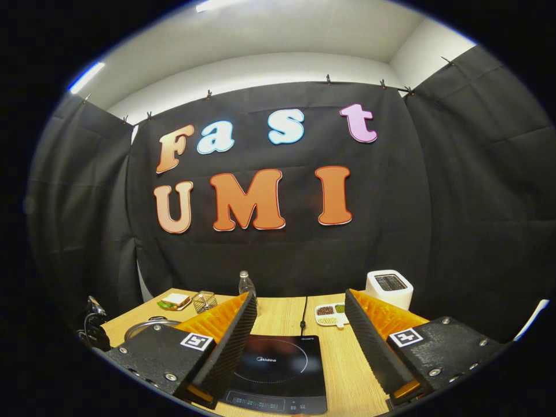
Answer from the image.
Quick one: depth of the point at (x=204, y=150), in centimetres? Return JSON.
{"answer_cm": 90.6}
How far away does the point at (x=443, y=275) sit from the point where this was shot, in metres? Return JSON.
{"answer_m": 0.598}
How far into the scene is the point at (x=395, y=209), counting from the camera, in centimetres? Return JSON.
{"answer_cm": 76.4}
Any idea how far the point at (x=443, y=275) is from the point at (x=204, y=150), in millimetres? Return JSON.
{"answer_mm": 1487}
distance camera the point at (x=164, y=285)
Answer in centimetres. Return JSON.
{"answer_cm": 88.3}
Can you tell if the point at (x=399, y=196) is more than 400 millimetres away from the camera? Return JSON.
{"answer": true}
